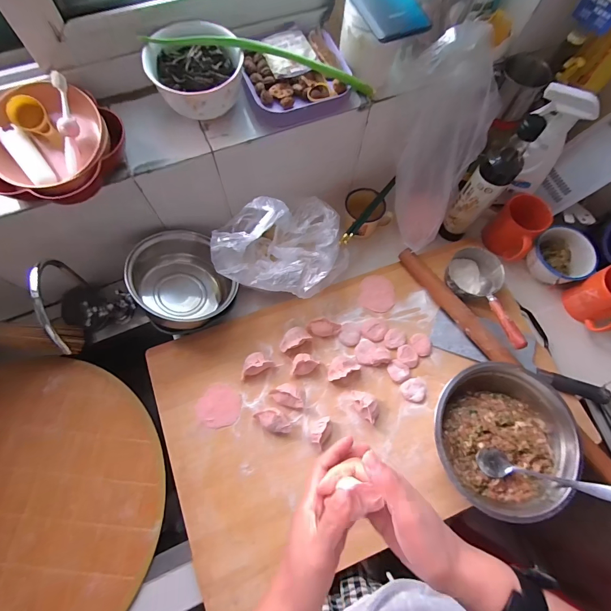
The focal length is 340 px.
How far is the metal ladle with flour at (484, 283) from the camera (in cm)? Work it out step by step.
Edge pixels: (445, 270), (527, 345)
Real size ≈ 19.0 cm
Size in the image = √((527 − 445)² + (345 − 270)²) = 111 px
Distance = focal length × real size / size in the image = 340 × 19.0 / 111 = 58.2 cm
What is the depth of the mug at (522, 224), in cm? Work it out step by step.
Edge pixels: (540, 198), (494, 254)
Real size ≈ 13.9 cm
Size in the image = √((540 − 494)² + (254 − 198)²) = 72 px
Distance = focal length × real size / size in the image = 340 × 13.9 / 72 = 65.6 cm
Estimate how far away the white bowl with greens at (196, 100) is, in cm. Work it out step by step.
Edge pixels: (141, 62), (243, 62)
Real size ≈ 13.4 cm
Size in the image = 243 − 141 = 102 px
Distance = focal length × real size / size in the image = 340 × 13.4 / 102 = 44.7 cm
